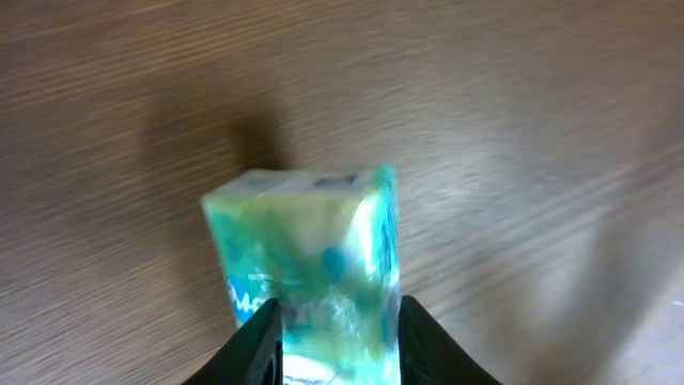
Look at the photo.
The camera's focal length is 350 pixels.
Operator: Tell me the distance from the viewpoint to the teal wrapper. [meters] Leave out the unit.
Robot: 0.085
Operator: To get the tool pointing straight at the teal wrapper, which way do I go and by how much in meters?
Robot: left 0.009, up 0.028
